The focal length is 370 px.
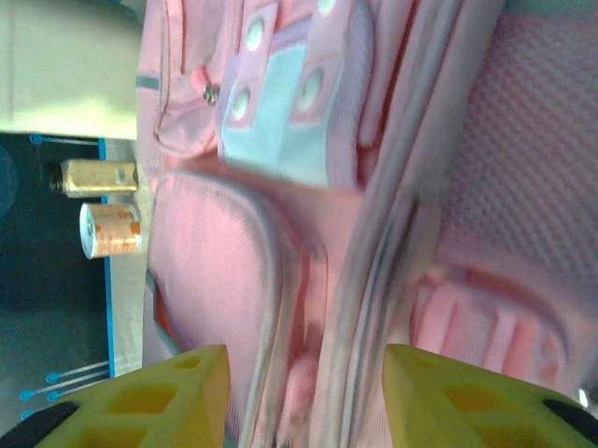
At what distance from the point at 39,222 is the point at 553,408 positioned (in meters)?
0.754

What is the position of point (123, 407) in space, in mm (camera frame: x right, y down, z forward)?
(-34, 34, 69)

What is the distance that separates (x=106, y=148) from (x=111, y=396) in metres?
0.639

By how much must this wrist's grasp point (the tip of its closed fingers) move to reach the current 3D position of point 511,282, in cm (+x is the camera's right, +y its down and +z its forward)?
(5.8, -1.9, 1.0)

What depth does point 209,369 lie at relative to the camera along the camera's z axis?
0.253ft

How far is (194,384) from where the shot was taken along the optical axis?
0.070 metres

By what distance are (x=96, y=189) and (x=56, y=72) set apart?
0.188 metres

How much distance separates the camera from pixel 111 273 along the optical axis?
0.645 metres

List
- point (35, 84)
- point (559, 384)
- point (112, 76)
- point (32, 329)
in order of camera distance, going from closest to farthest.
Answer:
point (559, 384), point (35, 84), point (112, 76), point (32, 329)

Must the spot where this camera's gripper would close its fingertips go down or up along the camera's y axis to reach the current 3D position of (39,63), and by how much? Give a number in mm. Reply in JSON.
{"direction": "up", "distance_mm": 176}

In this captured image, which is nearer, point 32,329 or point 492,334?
point 492,334

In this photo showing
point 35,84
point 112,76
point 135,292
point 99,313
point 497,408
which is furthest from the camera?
point 99,313

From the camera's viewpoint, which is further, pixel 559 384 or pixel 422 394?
pixel 559 384

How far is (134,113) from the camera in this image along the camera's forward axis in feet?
1.278

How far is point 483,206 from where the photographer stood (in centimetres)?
10.7

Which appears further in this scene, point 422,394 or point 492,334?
point 492,334

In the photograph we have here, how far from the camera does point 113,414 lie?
0.203 feet

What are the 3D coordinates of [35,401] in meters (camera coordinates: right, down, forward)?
(-0.473, 0.312, 0.648)

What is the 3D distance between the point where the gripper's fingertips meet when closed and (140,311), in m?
0.519

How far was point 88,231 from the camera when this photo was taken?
0.497 metres

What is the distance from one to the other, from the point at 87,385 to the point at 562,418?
0.838 metres

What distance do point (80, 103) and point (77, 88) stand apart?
0.015m

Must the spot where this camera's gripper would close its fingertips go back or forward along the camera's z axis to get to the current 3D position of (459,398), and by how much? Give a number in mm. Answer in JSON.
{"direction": "back", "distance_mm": 21}

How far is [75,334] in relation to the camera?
0.682 meters

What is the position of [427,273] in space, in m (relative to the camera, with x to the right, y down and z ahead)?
(0.040, 0.015, 0.115)

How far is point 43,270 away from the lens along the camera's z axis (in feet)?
2.096
